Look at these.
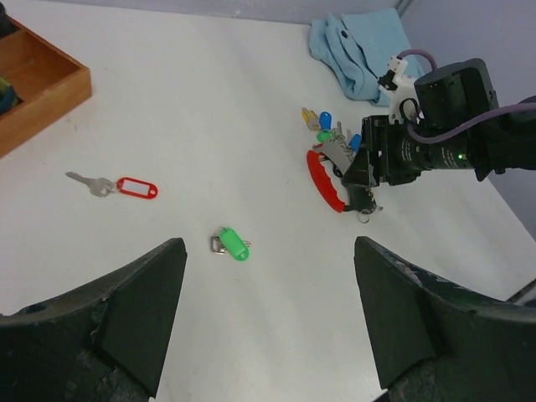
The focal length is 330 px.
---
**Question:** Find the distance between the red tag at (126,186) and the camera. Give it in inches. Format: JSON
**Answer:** {"value_in": 15.6}

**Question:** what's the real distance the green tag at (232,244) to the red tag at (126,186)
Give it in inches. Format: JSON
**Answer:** {"value_in": 5.9}

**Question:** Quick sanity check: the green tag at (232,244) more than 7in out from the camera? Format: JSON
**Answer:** {"value": true}

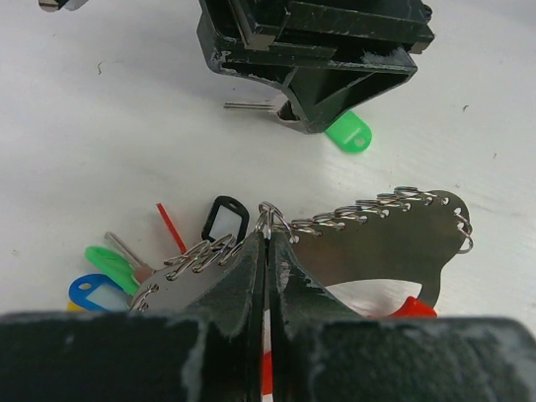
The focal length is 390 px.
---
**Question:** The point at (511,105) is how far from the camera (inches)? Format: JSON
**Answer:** {"value_in": 10.7}

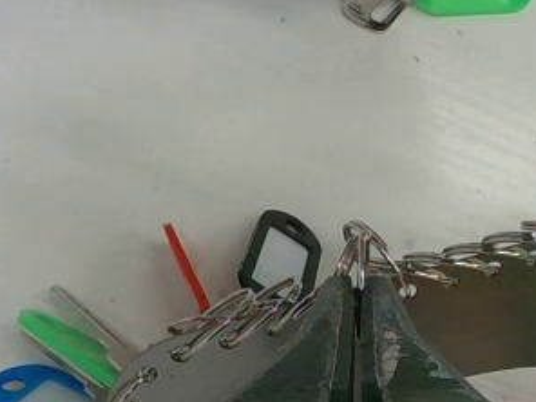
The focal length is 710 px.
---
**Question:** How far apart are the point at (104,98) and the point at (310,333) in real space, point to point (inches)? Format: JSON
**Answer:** {"value_in": 6.2}

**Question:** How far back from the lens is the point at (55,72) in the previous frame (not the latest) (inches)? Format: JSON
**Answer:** {"value_in": 9.6}

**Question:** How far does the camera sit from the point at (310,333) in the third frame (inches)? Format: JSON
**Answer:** {"value_in": 4.3}

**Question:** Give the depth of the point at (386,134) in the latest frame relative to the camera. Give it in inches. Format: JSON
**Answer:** {"value_in": 9.3}

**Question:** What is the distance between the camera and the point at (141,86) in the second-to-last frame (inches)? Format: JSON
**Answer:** {"value_in": 9.7}

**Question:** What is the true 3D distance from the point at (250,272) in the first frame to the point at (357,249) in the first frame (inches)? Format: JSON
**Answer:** {"value_in": 11.0}

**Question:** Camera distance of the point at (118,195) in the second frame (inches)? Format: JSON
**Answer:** {"value_in": 8.6}

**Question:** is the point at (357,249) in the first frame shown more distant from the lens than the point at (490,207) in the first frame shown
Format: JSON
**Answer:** {"value": false}

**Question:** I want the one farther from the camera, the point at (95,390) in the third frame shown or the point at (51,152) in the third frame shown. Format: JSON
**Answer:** {"value": "point at (51,152) in the third frame shown"}

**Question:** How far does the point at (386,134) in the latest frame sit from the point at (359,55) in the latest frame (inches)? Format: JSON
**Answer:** {"value_in": 1.3}

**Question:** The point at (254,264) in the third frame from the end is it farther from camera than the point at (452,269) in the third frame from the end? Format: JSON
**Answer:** {"value": false}

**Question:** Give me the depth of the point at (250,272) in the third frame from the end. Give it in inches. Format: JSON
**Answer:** {"value_in": 15.9}

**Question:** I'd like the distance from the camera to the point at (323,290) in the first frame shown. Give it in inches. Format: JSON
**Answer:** {"value_in": 16.9}

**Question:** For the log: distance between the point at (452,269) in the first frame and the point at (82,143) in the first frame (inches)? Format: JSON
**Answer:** {"value_in": 23.0}

